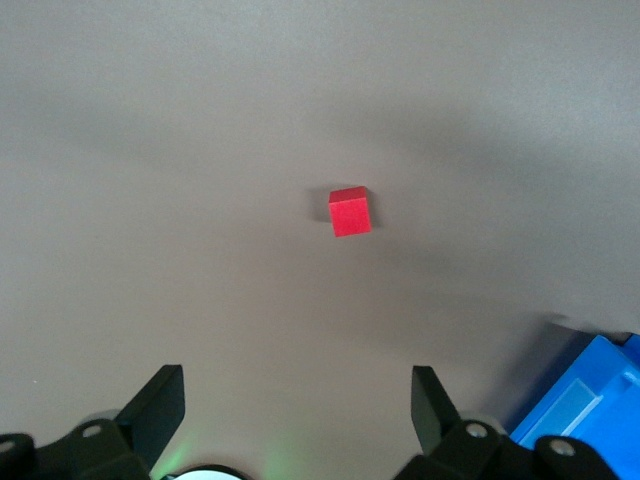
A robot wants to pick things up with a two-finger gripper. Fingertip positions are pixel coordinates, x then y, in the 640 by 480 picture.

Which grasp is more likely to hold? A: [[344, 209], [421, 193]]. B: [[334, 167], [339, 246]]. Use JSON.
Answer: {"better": "B", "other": "finger_hits_object"}

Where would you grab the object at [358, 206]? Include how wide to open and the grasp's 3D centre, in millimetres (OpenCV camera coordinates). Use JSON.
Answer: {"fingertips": [[321, 212], [378, 202]], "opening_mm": 56, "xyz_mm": [26, -35, 373]}

